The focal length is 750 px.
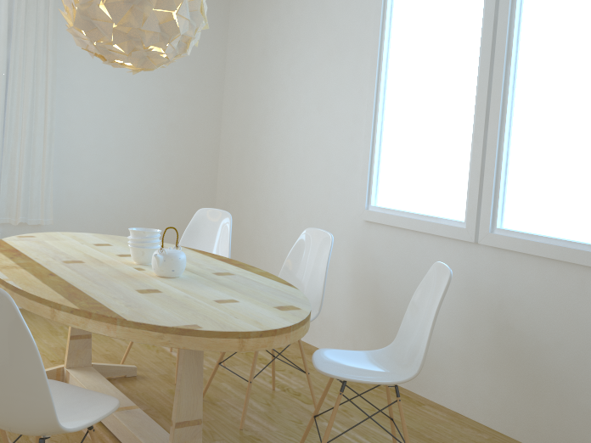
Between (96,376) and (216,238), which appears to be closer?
(96,376)

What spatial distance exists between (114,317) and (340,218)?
253 centimetres

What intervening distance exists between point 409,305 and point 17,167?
124 inches

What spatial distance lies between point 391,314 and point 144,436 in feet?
5.85

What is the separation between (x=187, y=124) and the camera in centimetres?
592

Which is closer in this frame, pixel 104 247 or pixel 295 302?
pixel 295 302

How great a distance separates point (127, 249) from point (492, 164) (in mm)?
1883

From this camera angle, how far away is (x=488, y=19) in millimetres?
3742

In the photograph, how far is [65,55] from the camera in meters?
5.30

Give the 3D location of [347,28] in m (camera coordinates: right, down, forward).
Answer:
(0.33, -1.23, 4.74)

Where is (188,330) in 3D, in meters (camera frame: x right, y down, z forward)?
(-0.34, 0.34, 2.39)

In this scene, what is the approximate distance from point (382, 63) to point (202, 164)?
2.11 m

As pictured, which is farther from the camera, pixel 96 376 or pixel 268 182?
pixel 268 182

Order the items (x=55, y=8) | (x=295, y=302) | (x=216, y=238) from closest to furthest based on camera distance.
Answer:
(x=295, y=302) < (x=216, y=238) < (x=55, y=8)

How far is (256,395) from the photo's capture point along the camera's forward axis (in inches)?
158

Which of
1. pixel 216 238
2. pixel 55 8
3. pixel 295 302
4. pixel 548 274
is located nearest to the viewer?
pixel 295 302

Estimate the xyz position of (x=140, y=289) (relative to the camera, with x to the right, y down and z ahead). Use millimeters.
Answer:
(-596, 262, 2899)

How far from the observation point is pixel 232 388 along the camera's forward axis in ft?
13.4

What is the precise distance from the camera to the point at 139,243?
3.38m

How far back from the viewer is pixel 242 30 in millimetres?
5829

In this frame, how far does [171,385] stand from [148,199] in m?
2.12

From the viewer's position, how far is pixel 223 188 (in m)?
6.05

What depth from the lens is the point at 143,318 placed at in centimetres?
247
